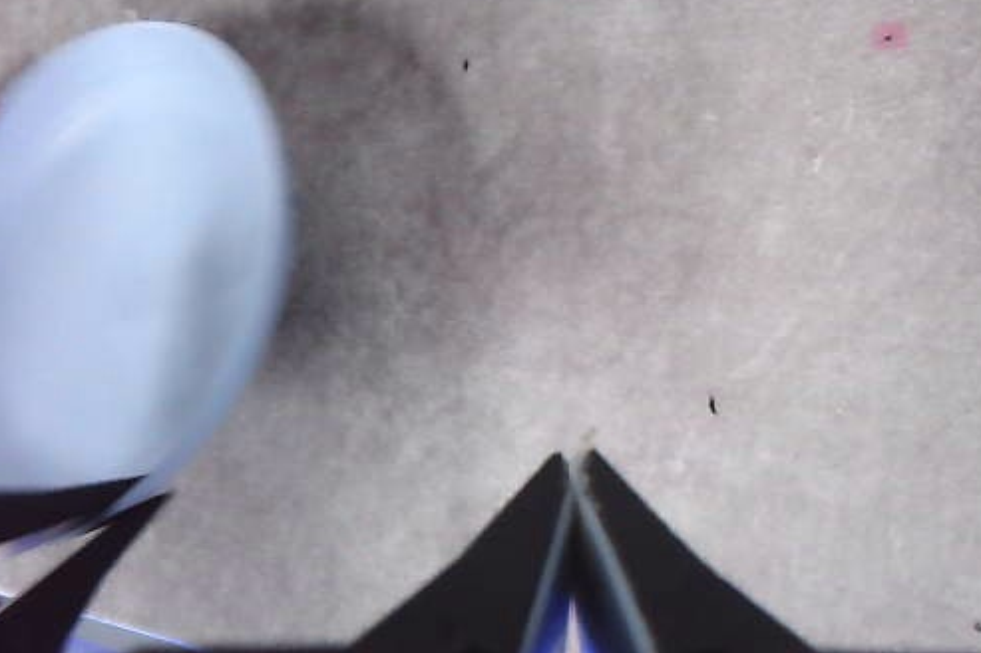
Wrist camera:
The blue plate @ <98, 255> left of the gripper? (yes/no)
yes
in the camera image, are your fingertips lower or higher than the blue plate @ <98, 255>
lower
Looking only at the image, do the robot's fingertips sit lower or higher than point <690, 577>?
higher
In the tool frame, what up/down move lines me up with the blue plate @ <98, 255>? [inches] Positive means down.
1.5
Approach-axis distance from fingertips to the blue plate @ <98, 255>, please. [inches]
8.5
